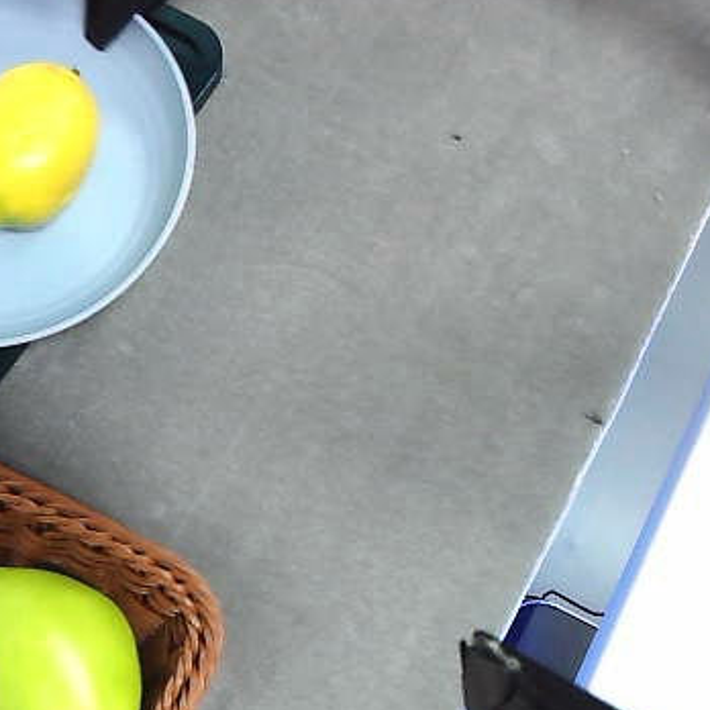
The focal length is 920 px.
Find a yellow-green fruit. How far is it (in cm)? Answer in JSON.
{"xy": [35, 121], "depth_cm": 41.3}
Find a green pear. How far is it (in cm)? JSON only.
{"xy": [58, 649], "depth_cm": 31.8}
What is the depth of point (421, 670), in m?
0.40
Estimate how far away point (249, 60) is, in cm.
49.4
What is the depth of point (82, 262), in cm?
45.0
